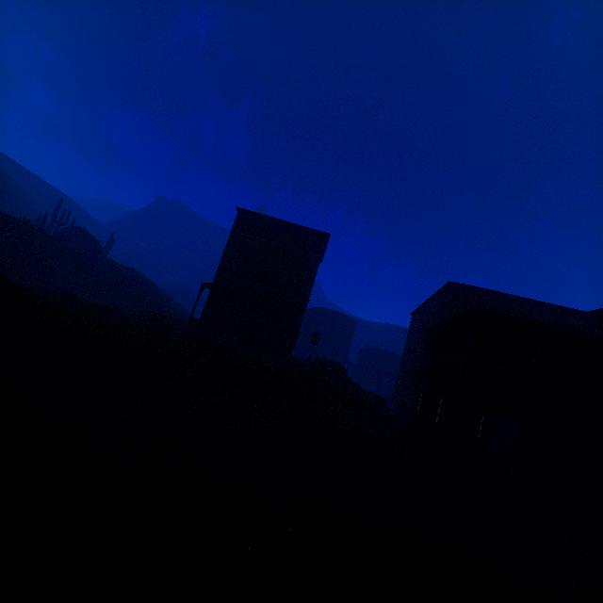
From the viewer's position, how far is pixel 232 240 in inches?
1022

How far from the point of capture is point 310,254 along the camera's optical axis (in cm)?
2584

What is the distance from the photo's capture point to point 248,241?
85.1 ft

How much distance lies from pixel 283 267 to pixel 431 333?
12713 millimetres

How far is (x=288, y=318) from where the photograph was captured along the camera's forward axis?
966 inches

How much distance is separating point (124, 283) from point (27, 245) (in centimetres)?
1029

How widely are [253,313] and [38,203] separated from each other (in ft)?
279

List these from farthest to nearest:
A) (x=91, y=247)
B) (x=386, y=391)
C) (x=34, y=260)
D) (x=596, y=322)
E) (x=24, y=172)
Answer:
(x=24, y=172)
(x=386, y=391)
(x=91, y=247)
(x=34, y=260)
(x=596, y=322)

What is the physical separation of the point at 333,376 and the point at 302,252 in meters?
10.7

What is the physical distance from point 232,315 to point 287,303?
4687mm

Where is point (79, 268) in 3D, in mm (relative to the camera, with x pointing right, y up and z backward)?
(-23734, 3477, -32250)

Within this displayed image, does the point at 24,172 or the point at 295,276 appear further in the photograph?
the point at 24,172

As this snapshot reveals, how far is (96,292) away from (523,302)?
3868 cm

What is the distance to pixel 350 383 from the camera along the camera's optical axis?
24.6m

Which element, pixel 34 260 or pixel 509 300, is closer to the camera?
pixel 509 300

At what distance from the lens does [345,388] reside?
2202 cm

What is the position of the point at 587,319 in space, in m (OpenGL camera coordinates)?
(19.22, -1.23, -20.27)

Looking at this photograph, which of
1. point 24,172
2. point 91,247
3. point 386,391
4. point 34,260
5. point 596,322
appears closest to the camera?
point 596,322

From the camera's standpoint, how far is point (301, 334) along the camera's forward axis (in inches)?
2233

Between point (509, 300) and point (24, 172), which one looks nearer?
point (509, 300)

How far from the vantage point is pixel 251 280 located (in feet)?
83.4

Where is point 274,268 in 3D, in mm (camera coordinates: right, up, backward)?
(-2281, 2761, -25609)

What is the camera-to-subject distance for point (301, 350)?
170ft
